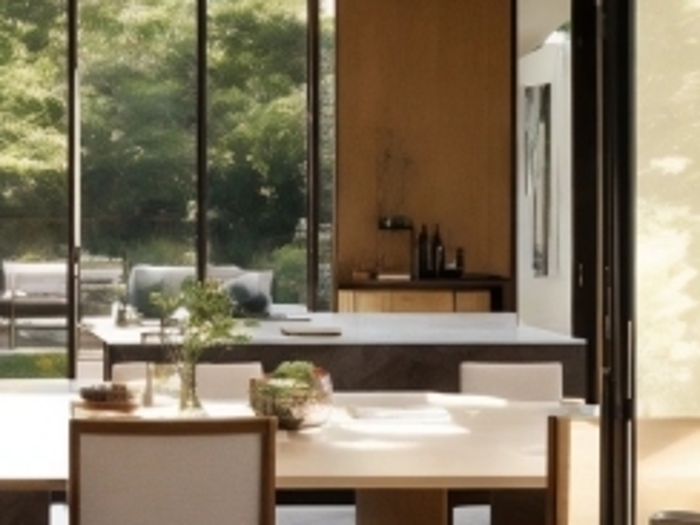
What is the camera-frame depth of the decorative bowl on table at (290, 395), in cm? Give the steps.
Edge pixels: (248, 395), (331, 395)
True size across the view ≈ 28.5 cm
Size in pixels = 331 − 248 = 83 px
Focal length ≈ 1810 px
Depth = focal length × true size ÷ size in pixels = 1810 × 28.5 ÷ 83 = 621.5 cm
